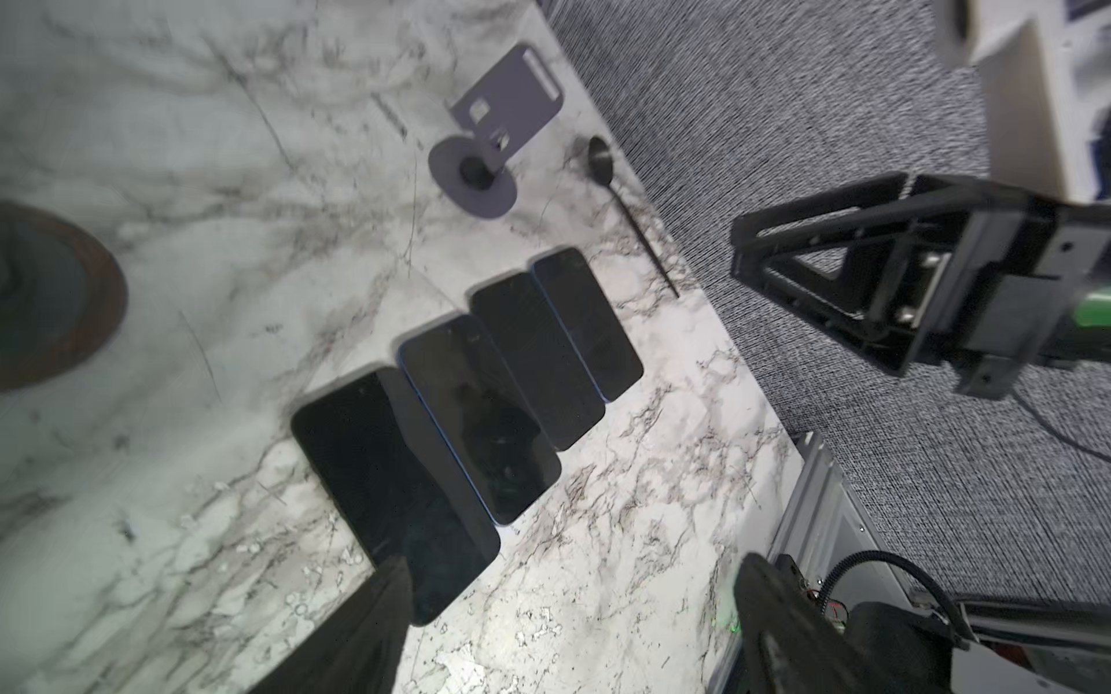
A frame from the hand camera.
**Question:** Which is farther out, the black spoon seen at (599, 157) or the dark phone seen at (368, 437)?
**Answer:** The black spoon

